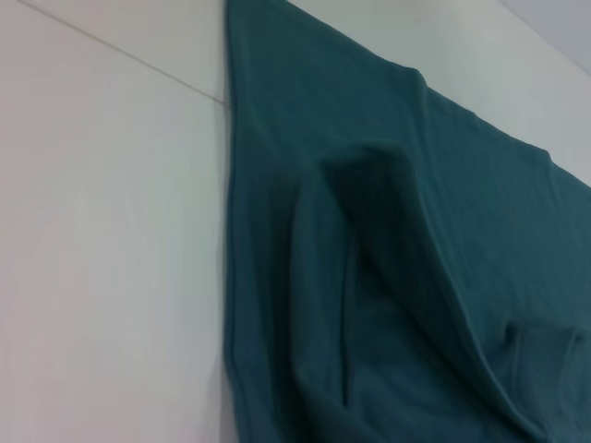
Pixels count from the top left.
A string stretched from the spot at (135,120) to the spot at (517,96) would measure 53 cm.
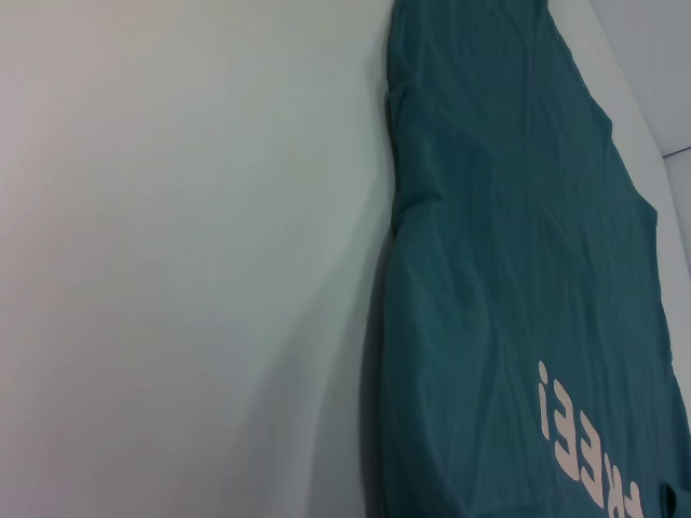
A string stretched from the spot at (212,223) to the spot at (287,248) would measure 3 cm.
